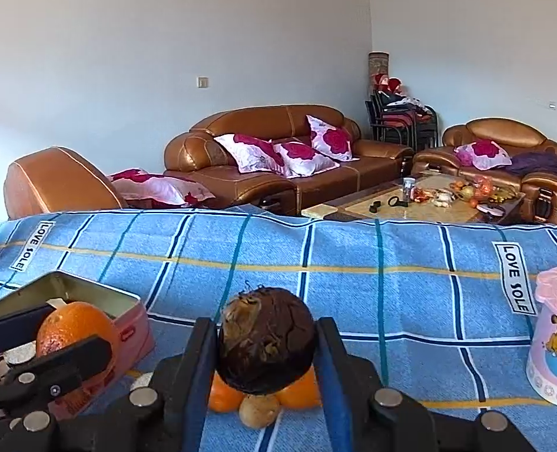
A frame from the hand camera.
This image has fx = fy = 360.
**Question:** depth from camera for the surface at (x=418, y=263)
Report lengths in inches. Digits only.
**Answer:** 13.7

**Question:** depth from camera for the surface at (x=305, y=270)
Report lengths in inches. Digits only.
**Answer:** 14.6

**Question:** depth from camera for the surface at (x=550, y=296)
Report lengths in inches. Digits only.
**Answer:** 8.2

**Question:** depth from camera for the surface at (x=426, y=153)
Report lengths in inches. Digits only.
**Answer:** 123.7

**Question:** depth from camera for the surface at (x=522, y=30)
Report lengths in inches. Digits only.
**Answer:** 109.3

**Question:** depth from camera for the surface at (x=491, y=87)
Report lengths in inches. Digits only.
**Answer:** 127.3

